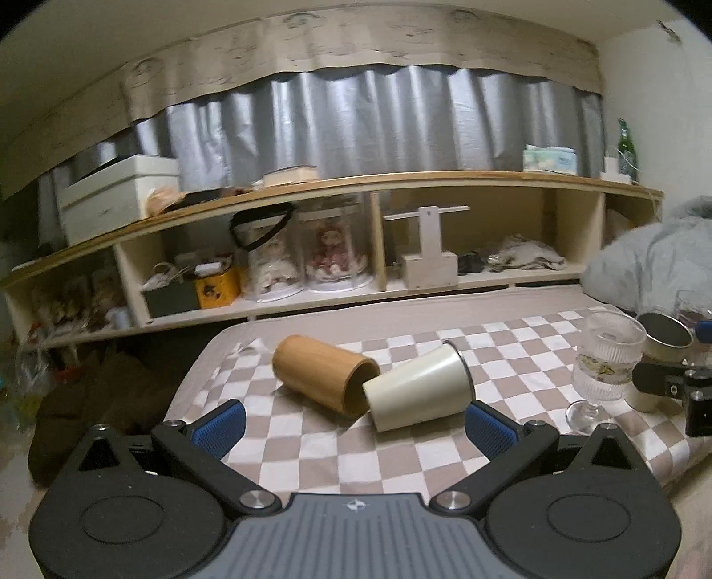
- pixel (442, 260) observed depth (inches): 30.9
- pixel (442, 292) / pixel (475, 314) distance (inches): 8.2
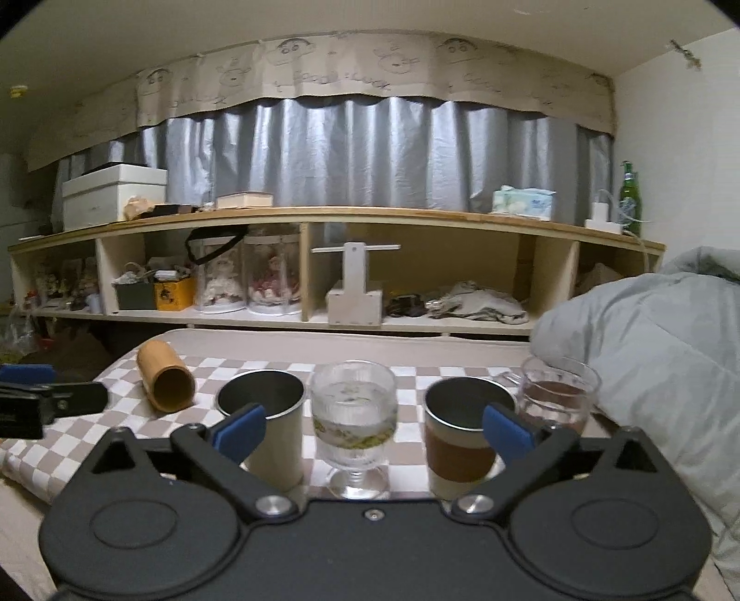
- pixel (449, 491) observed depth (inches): 11.4
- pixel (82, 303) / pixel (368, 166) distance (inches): 45.7
